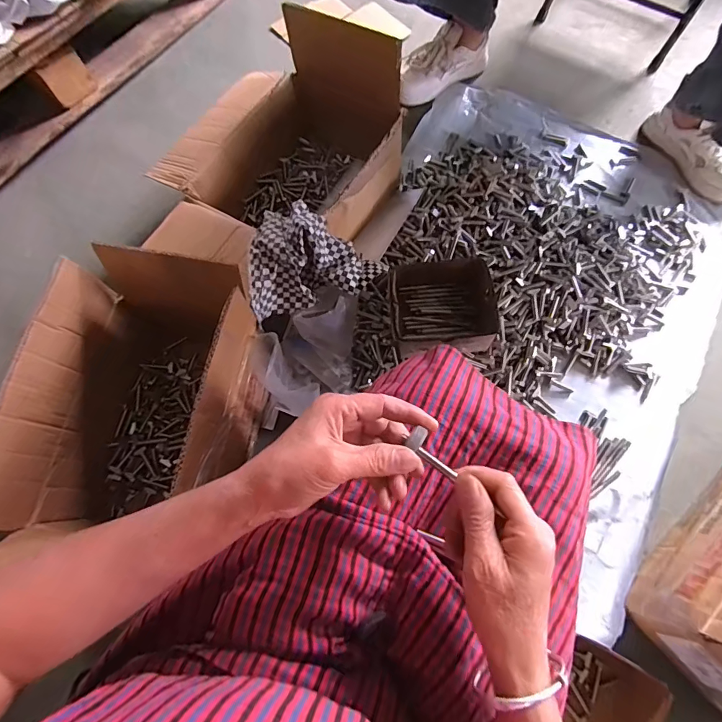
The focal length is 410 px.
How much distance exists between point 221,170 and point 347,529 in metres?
0.699

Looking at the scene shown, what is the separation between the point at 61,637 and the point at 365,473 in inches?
8.83

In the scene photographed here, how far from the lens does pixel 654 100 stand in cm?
94.3

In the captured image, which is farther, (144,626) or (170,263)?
(170,263)

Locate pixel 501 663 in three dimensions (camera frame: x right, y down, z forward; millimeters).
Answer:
(85, 183, 254)

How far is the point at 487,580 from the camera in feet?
0.840

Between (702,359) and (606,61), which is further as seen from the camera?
(606,61)

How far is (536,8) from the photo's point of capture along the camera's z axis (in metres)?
1.061

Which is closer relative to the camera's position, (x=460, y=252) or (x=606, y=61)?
(x=460, y=252)

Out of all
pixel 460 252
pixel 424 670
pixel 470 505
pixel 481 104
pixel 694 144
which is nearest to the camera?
pixel 470 505

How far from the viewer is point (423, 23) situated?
1032mm

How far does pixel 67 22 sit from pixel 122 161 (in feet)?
0.868

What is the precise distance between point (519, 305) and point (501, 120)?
0.520 m

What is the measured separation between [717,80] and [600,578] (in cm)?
88.3

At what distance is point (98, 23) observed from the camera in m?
0.934

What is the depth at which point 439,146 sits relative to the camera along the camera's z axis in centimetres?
92.4

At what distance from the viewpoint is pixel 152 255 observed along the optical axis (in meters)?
0.552

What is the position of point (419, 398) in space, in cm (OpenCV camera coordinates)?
(5.4, 3.4, 37.8)

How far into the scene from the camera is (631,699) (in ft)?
1.921

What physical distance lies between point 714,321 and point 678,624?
55.6cm

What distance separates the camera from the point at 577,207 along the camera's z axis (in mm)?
846

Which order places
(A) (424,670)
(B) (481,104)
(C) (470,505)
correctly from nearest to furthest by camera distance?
(C) (470,505) → (A) (424,670) → (B) (481,104)

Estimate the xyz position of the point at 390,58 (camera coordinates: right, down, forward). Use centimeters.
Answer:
(4.7, -47.9, 63.4)
